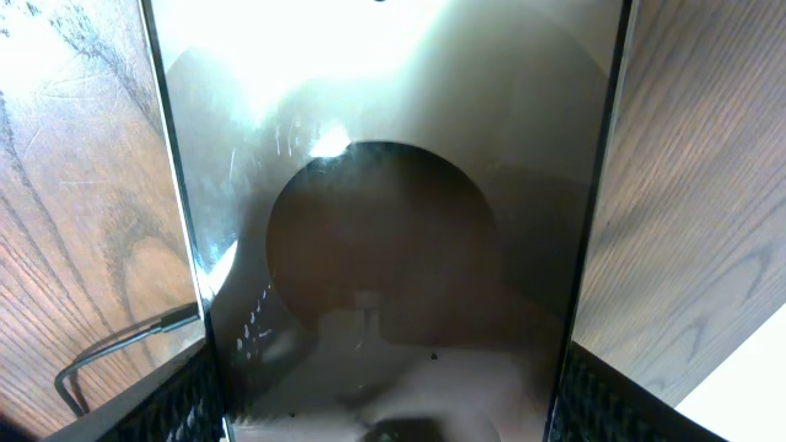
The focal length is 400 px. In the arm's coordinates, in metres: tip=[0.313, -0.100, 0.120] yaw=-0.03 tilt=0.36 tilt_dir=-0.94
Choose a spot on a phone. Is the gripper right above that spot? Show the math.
Phone: pixel (388, 127)
Where the gripper would land: (391, 362)
Error right in the picture ≈ 0.003 m
Error up in the picture ≈ 0.051 m
Picture right, in the arm's axes = (cos(yaw), sin(yaw)) = (cos(-0.03), sin(-0.03)) = (1.000, -0.030)
Picture up, in the arm's axes = (-sin(yaw), cos(yaw)) = (0.030, 1.000)
Move = error right × picture right + error up × picture up = 0.003 × (1.000, -0.030) + 0.051 × (0.030, 1.000) = (0.005, 0.051) m
Goal = tip + move = (0.313, -0.100) + (0.005, 0.051) = (0.318, -0.049) m
Length of the move = √(0.005² + 0.051²) = 0.051 m
Lined up (within 0.02 m)? 0.051 ≥ 0.02, so no
